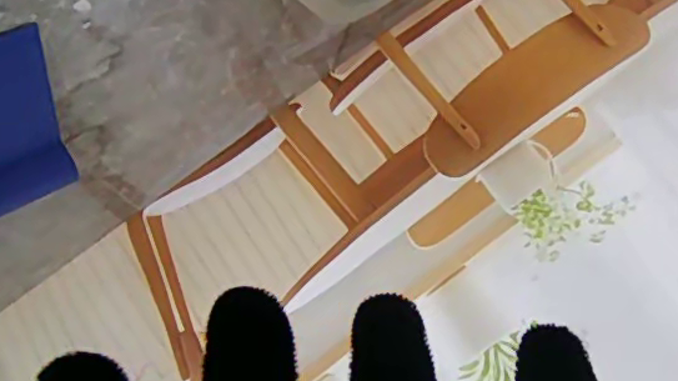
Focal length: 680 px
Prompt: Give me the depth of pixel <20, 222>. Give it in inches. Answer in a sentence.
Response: By my estimate, pixel <20, 222> is 16.9 in from the camera.

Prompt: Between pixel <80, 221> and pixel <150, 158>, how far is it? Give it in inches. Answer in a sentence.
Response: The estimated distance from pixel <80, 221> to pixel <150, 158> is 2.9 in.

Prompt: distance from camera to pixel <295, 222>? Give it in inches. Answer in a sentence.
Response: The depth of pixel <295, 222> is 20.1 in.

